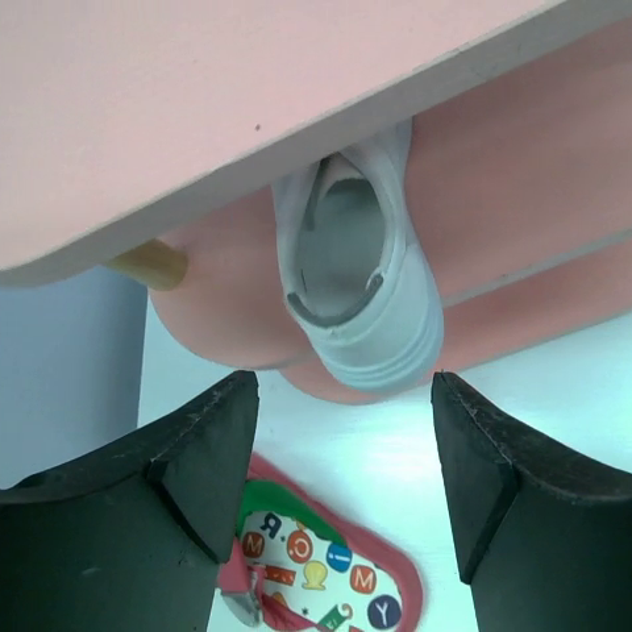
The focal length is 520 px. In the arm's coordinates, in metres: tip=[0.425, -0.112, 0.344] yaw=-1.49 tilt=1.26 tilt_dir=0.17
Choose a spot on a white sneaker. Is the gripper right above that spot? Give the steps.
White sneaker: at (361, 290)
Where the gripper would land: (423, 437)
Gap right in the picture: about -0.013 m
Gap up in the picture: about 0.056 m
Picture right, in the arm's axes = (cos(yaw), sin(yaw)) = (cos(-1.49), sin(-1.49)) = (0.081, -0.997)
Picture up, in the arm's axes = (-sin(yaw), cos(yaw)) = (0.997, 0.081)
Move = gap right * picture right + gap up * picture up = -0.013 * (0.081, -0.997) + 0.056 * (0.997, 0.081) = (0.055, 0.017) m
Goal = tip + move = (0.425, -0.112) + (0.055, 0.017) = (0.480, -0.095) m
Distance to move = sqrt(0.055^2 + 0.017^2) = 0.058 m
Lined up (within 0.02 m)? 0.058 >= 0.02, so no
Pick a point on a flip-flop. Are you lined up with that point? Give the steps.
Flip-flop: at (304, 569)
Where the gripper would land: (423, 437)
Gap right in the picture: about -0.133 m
Gap up in the picture: about -0.081 m
Picture right, in the arm's axes = (cos(yaw), sin(yaw)) = (cos(-1.49), sin(-1.49)) = (0.081, -0.997)
Picture up, in the arm's axes = (-sin(yaw), cos(yaw)) = (0.997, 0.081)
Move = gap right * picture right + gap up * picture up = -0.133 * (0.081, -0.997) + (-0.081) * (0.997, 0.081) = (-0.092, 0.126) m
Goal = tip + move = (0.425, -0.112) + (-0.092, 0.126) = (0.333, 0.014) m
Distance to move = sqrt((-0.092)^2 + 0.126^2) = 0.156 m
Lined up (within 0.02 m)? 0.156 >= 0.02, so no
